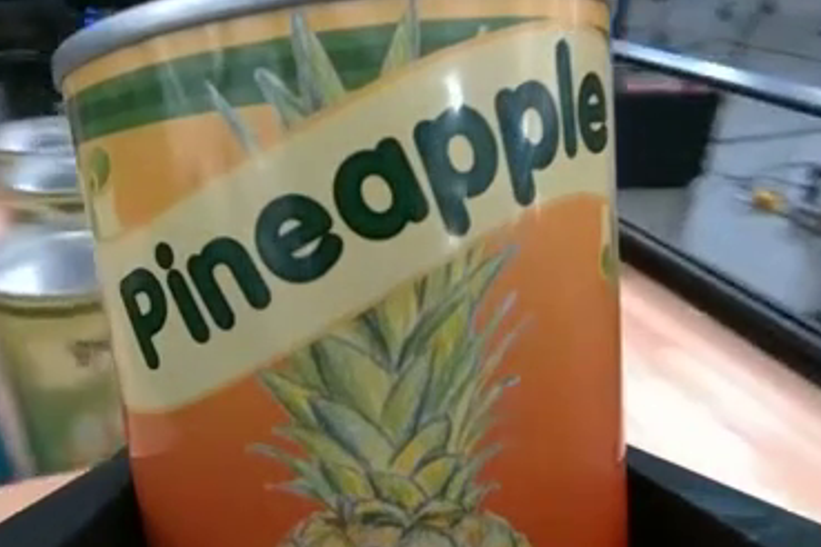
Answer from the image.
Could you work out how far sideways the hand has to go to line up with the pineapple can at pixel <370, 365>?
Left 0.6 cm
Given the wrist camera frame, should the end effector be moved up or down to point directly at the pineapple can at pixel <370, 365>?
Up
